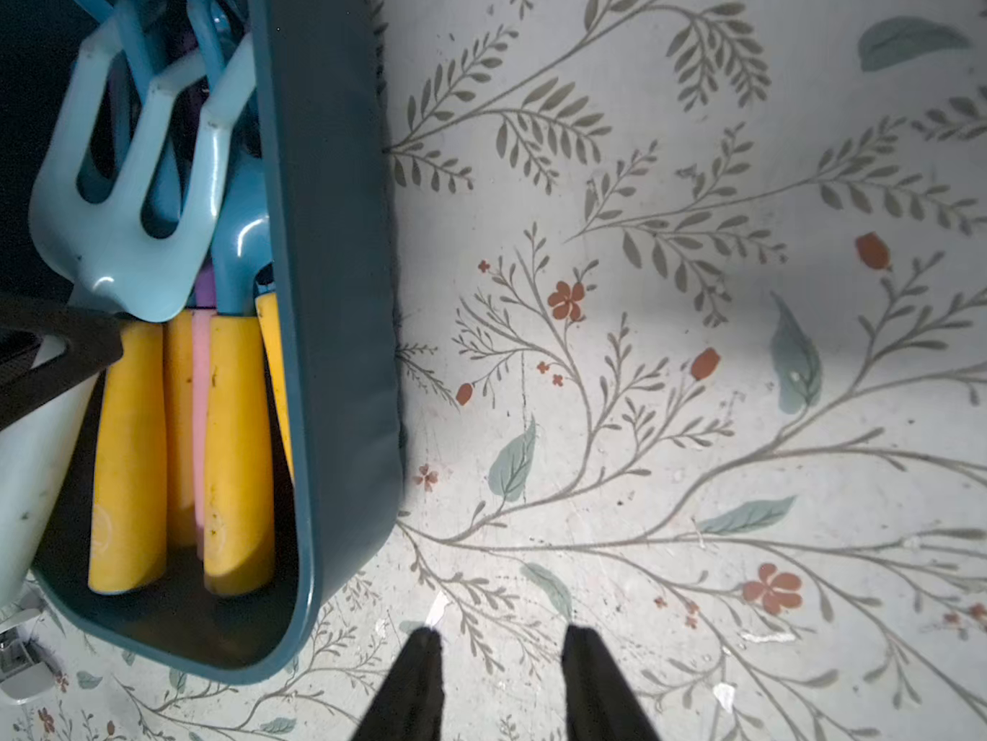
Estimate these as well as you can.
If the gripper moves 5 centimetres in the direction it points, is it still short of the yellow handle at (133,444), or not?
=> yes
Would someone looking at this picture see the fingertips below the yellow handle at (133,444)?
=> yes
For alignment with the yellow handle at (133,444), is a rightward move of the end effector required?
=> no
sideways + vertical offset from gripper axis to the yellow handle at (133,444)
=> left 15.0 centimetres, then down 2.0 centimetres
